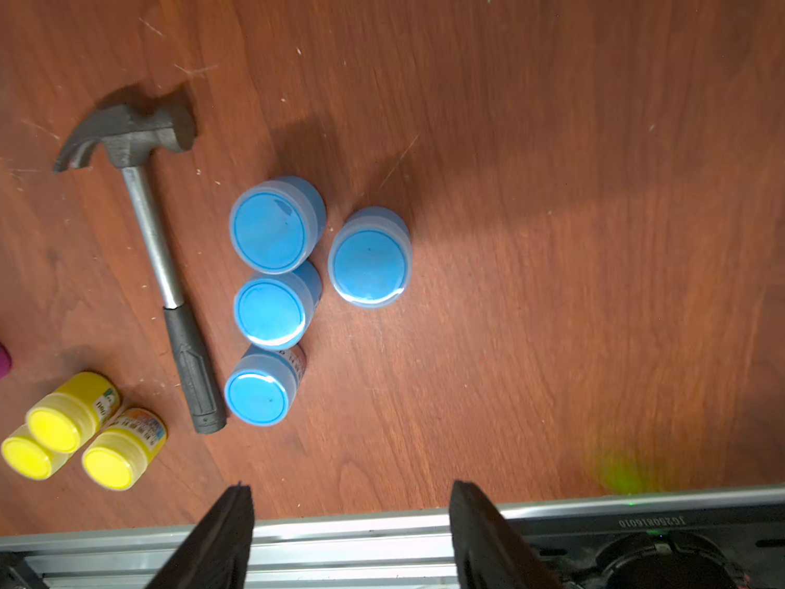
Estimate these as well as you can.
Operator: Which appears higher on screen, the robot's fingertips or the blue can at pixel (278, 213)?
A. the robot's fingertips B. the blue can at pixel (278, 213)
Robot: B
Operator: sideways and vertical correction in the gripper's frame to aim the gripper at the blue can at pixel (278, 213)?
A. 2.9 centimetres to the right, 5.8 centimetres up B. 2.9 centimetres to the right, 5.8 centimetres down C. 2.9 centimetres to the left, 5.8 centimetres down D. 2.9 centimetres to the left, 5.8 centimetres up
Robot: D
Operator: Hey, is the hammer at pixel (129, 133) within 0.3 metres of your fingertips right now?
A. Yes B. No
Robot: A
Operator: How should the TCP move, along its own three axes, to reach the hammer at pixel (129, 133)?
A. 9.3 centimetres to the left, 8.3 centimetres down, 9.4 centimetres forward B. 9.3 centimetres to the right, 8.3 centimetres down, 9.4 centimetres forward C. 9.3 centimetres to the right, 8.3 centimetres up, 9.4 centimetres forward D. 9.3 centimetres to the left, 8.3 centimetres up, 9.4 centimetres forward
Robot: D
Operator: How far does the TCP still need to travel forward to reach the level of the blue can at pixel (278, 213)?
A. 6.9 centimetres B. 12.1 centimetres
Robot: A
